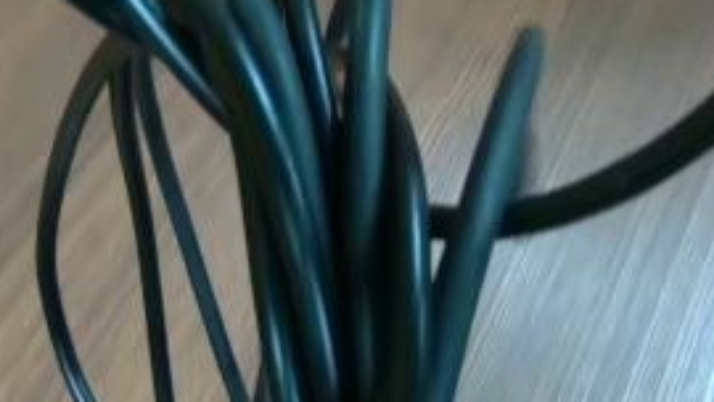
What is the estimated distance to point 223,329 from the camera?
1.061 feet

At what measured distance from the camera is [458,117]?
403 millimetres

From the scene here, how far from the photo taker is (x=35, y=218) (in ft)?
1.09

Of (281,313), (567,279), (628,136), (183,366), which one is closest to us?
(281,313)

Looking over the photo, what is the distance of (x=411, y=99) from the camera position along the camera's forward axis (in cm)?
40.3

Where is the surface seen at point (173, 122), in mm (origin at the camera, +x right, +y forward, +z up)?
(-79, 371, 33)

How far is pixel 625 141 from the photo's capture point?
41.5 centimetres

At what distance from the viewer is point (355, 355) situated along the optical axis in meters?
0.09

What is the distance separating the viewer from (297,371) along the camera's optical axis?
90 millimetres

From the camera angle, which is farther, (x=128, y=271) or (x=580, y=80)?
(x=580, y=80)

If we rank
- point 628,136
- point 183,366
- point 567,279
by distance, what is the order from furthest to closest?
point 628,136 > point 567,279 > point 183,366

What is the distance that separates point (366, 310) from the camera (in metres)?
0.09

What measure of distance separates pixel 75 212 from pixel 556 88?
23.4cm

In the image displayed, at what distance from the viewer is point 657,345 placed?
0.36 metres

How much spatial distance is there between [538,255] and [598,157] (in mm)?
67

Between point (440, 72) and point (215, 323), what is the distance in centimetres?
17.0

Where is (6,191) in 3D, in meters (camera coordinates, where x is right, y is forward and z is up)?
(-0.138, 0.338, 0.003)

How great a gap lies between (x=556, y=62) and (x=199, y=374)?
0.785ft

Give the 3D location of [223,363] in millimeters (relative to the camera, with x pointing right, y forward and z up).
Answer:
(-49, 315, -60)

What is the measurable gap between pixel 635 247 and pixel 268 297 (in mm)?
322

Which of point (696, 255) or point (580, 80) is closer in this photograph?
point (696, 255)

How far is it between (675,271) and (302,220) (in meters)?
0.33

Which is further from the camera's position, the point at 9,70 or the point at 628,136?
the point at 628,136
